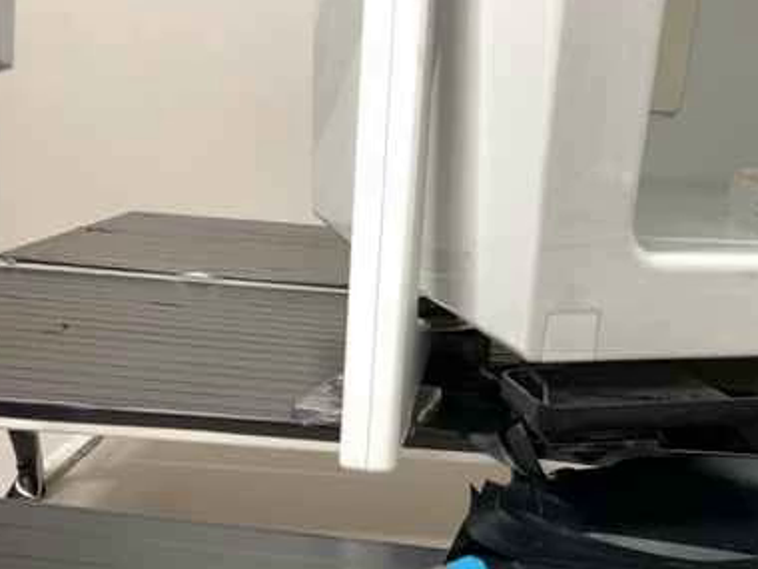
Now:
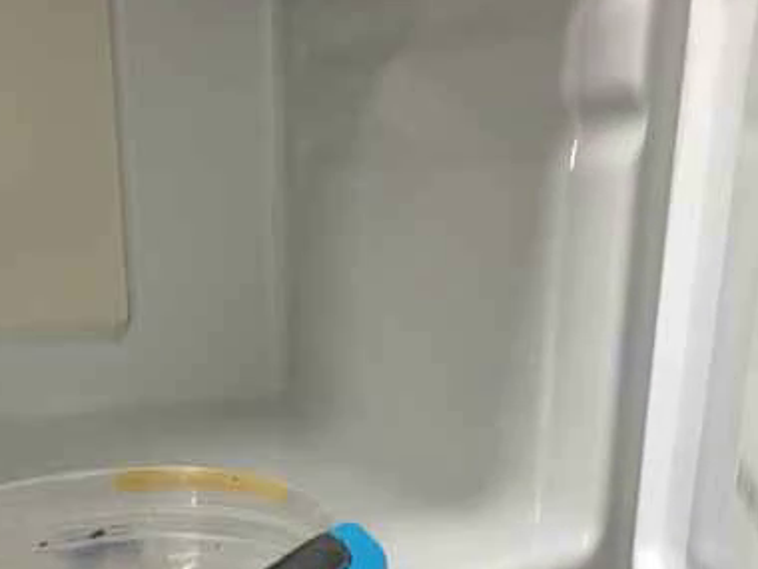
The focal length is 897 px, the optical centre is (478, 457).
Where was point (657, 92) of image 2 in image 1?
out of view
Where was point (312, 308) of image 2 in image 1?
out of view
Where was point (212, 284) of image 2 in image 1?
[748, 77]
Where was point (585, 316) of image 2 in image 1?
out of view
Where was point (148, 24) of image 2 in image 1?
out of view
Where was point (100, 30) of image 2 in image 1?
out of view
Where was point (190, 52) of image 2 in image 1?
out of view
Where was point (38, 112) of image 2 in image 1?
out of view
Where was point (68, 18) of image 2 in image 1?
out of view
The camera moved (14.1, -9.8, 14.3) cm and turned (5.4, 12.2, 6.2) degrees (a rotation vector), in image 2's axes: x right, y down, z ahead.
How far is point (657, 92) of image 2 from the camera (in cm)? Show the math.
Same point in image 1: out of view, so can't triangulate
Depth by eye ≈ 25.6 cm
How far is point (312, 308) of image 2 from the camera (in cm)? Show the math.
Same point in image 1: out of view, so can't triangulate
Depth by eye ≈ 41.3 cm
